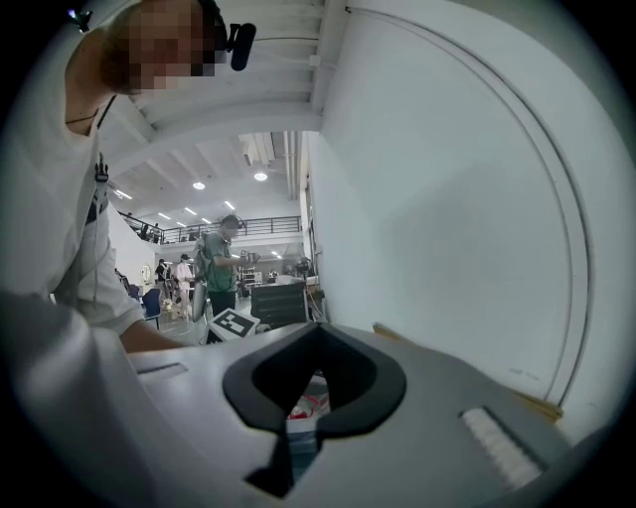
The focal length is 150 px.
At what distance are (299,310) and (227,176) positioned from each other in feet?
19.685

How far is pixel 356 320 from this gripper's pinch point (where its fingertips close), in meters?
0.852

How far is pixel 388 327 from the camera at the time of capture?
19.73 inches

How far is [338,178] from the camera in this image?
1016 millimetres

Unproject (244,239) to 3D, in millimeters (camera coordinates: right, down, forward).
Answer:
(-3041, -484, 5733)

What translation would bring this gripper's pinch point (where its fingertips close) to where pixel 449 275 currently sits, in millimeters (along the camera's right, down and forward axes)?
(297, 0, 164)

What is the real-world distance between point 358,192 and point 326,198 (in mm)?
758

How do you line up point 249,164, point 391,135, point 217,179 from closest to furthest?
1. point 391,135
2. point 249,164
3. point 217,179

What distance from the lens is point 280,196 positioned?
18.720 feet

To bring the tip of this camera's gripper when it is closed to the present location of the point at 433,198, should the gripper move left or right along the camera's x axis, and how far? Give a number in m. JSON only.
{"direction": "right", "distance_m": 0.283}

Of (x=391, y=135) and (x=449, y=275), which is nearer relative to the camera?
(x=449, y=275)

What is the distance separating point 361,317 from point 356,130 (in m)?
1.003

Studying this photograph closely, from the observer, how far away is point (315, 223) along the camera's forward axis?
2.258m

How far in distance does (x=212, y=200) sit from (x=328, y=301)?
20.965ft

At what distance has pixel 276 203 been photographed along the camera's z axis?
19.110ft

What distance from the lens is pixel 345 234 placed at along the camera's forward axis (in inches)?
38.63

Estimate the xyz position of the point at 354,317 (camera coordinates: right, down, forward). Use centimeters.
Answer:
(21.6, 41.6, 87.7)

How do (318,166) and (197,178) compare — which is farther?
(197,178)

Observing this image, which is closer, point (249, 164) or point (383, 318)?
point (383, 318)

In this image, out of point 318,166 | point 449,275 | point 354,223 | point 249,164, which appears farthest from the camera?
point 249,164

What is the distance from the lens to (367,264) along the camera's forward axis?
689 millimetres

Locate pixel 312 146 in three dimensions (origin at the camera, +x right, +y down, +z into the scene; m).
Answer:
(-0.111, -1.652, 2.069)

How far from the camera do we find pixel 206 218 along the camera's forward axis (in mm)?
5648

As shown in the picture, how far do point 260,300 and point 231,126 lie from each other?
1.728 metres

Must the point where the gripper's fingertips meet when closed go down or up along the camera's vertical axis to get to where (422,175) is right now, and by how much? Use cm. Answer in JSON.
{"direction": "up", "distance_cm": 25.3}

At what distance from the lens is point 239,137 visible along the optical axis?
140.94 inches

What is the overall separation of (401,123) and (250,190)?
242.28 inches
